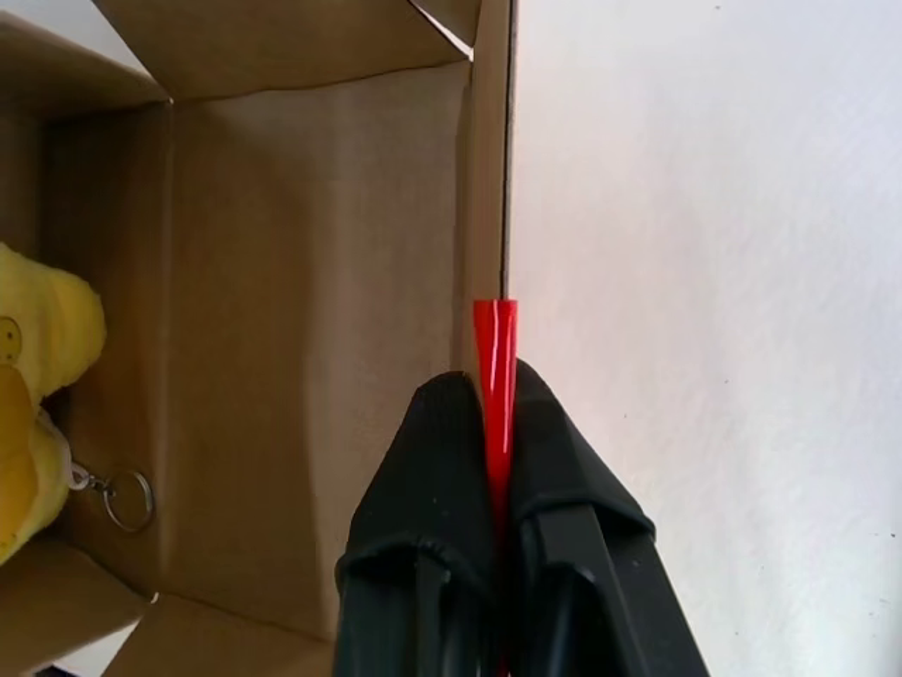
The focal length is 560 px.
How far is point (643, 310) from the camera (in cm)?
19.0
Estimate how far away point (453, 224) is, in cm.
16.6
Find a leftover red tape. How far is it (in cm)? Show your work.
Pixel: (496, 351)
Edges: (495, 299), (495, 518)
Size in pixels = 518 - 299 = 219 px
Real size ≈ 2.5 cm
Depth = focal length · real size / size in pixels = 560 · 2.5 / 219 = 6.4 cm
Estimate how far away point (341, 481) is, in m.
0.177
